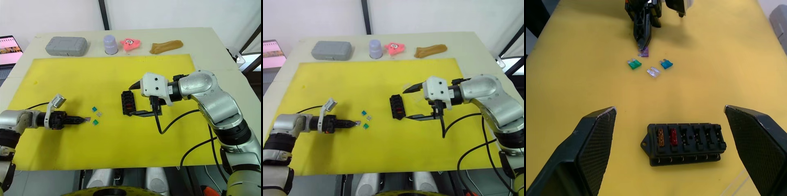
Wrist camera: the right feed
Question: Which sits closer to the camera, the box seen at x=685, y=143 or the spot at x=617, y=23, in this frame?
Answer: box seen at x=685, y=143

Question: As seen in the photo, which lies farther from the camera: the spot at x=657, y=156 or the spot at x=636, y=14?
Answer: spot at x=636, y=14

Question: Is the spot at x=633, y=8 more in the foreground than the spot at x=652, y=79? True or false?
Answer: False

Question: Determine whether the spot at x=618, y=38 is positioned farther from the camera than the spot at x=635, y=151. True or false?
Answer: True

